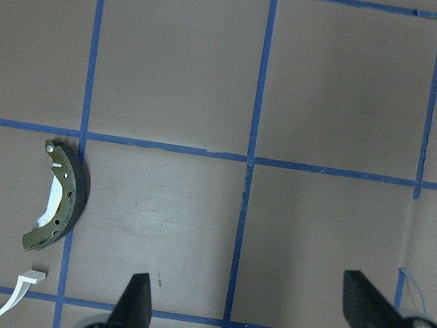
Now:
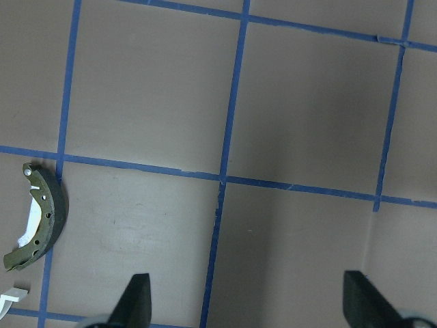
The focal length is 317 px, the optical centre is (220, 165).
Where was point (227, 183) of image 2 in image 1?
[255, 165]
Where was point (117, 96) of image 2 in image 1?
[142, 72]
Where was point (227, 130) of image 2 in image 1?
[255, 109]
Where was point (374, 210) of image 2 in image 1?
[414, 197]
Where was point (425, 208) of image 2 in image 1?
out of view
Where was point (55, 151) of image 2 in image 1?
[78, 128]
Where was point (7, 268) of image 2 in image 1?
[25, 248]
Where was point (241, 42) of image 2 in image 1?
[271, 17]
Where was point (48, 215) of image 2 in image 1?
[69, 194]
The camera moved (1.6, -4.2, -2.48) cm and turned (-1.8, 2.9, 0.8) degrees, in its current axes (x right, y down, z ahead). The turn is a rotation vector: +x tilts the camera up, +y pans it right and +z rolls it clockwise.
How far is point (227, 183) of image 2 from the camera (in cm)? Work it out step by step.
Match in image 1: (255, 165)
Lens distortion: small
Without the rotation = (255, 165) rotated by (1.8, -2.9, -0.8) degrees = (239, 155)
Parallax in y = 155 - 183 = -28 px
Pixels from centre = 155 - 165 = -10 px
Depth = (focal length * move down - pixels from centre * move ahead) / parallax = (317 * (-4.2) - (-10) * (-2.48)) / (-28) = (-1331.4 - 24.8) / (-28) = -1356.2 / (-28) = 48.4 cm
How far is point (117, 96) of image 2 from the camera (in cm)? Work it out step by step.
Match in image 1: (142, 72)
Lens distortion: small
Without the rotation = (142, 72) rotated by (1.8, -2.9, -0.8) degrees = (122, 61)
Parallax in y = 61 - 96 = -35 px
Pixels from centre = 61 - 165 = -104 px
Depth = (focal length * move down - pixels from centre * move ahead) / parallax = (317 * (-4.2) - (-104) * (-2.48)) / (-35) = (-1331.4 - 257.92) / (-35) = -1589.32 / (-35) = 45.4 cm
